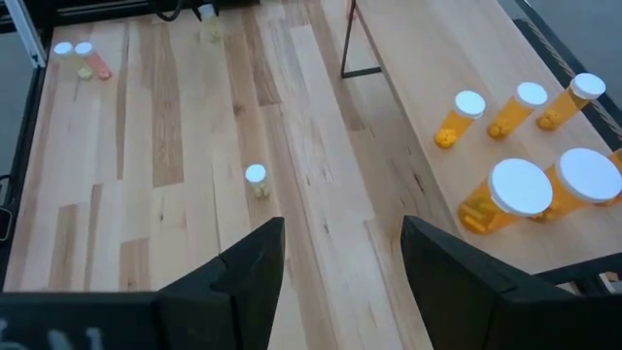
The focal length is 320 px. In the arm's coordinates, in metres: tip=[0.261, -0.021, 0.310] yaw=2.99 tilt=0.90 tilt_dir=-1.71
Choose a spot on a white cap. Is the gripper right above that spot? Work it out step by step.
White cap: pixel (588, 173)
Where the gripper would land: (327, 324)
Offset right in the image ~ 0.199 m
Offset up in the image ~ 0.087 m
Image right, in the arm's axes = (cos(yaw), sin(yaw)) = (cos(2.99), sin(2.99)) = (-0.989, 0.151)
Image up, in the arm's axes = (-sin(yaw), cos(yaw)) = (-0.151, -0.989)
Move = offset right * image right + offset up * image up = 0.199 * (-0.989, 0.151) + 0.087 * (-0.151, -0.989) = (-0.210, -0.056) m
Goal = tip + move = (0.261, -0.021) + (-0.210, -0.056) = (0.051, -0.077) m
Length of the move = sqrt((-0.210)**2 + (-0.056)**2) = 0.217 m
Lined up (within 0.02 m)? 0.217 >= 0.02, so no
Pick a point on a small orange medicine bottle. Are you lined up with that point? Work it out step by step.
Small orange medicine bottle: pixel (530, 97)
Where the gripper would land: (327, 324)
Offset right in the image ~ 0.181 m
Offset up in the image ~ 0.166 m
Image right, in the arm's axes = (cos(yaw), sin(yaw)) = (cos(2.99), sin(2.99)) = (-0.989, 0.151)
Image up, in the arm's axes = (-sin(yaw), cos(yaw)) = (-0.151, -0.989)
Move = offset right * image right + offset up * image up = 0.181 * (-0.989, 0.151) + 0.166 * (-0.151, -0.989) = (-0.204, -0.137) m
Goal = tip + move = (0.261, -0.021) + (-0.204, -0.137) = (0.057, -0.158) m
Length of the move = sqrt((-0.204)**2 + (-0.137)**2) = 0.246 m
Lined up (within 0.02 m)? 0.246 >= 0.02, so no
